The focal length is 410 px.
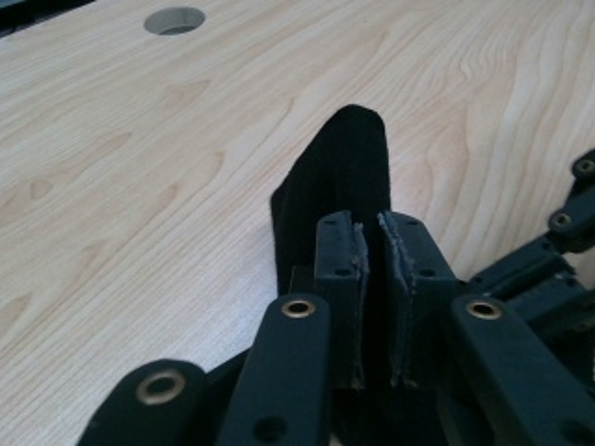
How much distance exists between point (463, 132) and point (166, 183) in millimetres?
176

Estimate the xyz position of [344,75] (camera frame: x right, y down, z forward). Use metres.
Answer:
(0.034, -0.104, 0.282)

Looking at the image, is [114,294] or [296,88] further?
[296,88]

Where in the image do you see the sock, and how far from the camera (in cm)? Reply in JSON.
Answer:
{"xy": [348, 168], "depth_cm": 11.1}

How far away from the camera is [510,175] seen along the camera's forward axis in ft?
0.701

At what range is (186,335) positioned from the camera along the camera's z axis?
6.70 inches

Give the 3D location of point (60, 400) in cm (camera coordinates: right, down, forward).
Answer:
(-8.9, 6.7, 15.8)

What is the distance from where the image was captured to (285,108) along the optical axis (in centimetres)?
26.2

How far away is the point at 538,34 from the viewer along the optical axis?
305mm

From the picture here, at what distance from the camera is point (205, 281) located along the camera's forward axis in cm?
18.5

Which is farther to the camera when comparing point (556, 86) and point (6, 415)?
point (556, 86)

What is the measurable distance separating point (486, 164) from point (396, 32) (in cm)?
15.6

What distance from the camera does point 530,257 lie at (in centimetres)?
13.2

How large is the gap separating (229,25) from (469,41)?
0.633 feet

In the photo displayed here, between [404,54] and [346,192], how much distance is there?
0.229m

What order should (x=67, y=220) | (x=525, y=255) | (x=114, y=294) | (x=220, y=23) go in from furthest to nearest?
(x=220, y=23) → (x=67, y=220) → (x=114, y=294) → (x=525, y=255)

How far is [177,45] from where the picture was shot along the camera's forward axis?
12.49 inches

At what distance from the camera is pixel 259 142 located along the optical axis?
0.796ft
